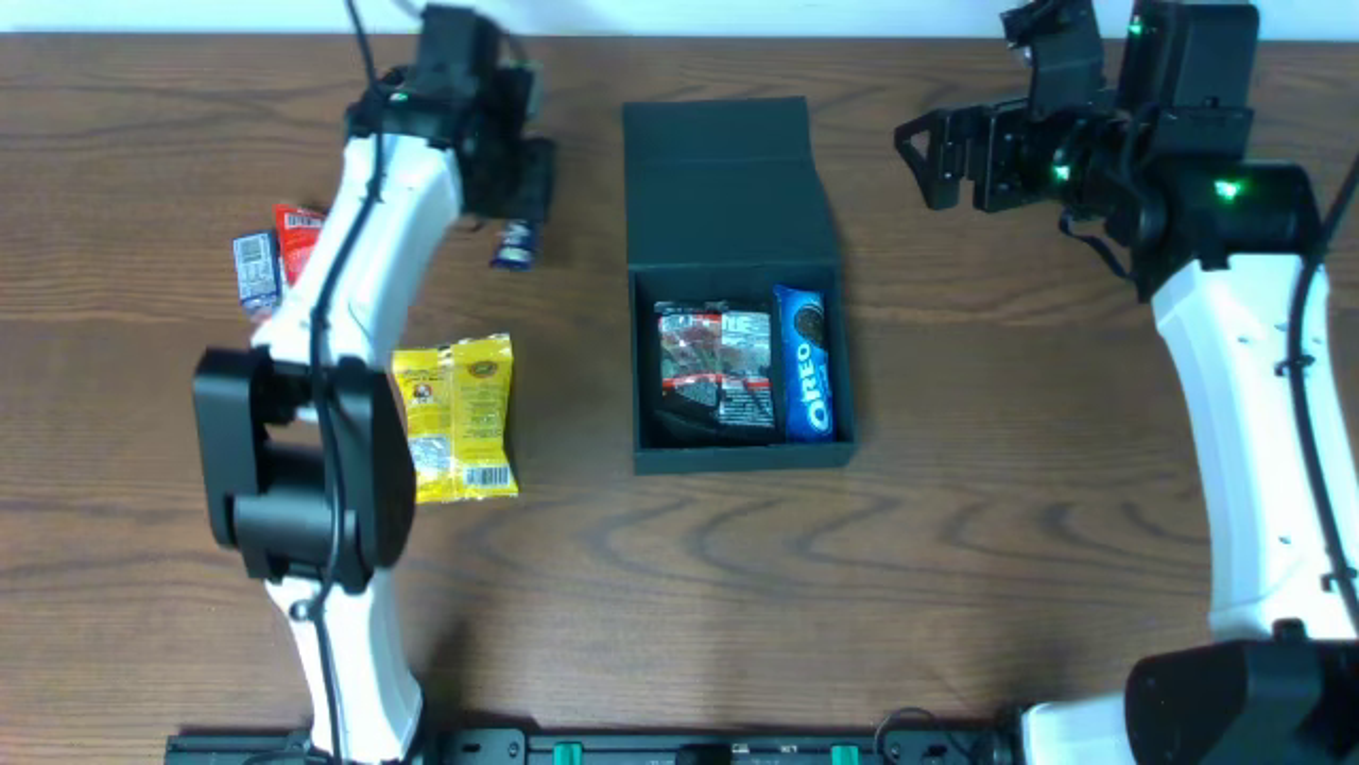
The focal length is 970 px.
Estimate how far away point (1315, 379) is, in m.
0.440
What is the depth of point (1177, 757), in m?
0.448
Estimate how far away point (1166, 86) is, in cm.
51.2
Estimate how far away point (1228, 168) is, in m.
0.479
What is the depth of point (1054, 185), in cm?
59.8
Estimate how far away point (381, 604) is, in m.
0.608
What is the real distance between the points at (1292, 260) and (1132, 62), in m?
0.143
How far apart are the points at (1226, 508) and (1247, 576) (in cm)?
3.5
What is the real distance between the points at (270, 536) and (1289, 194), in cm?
54.5
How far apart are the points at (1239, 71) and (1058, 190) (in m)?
0.121
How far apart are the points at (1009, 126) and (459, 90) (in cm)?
36.7
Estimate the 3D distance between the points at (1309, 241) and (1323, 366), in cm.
6.3
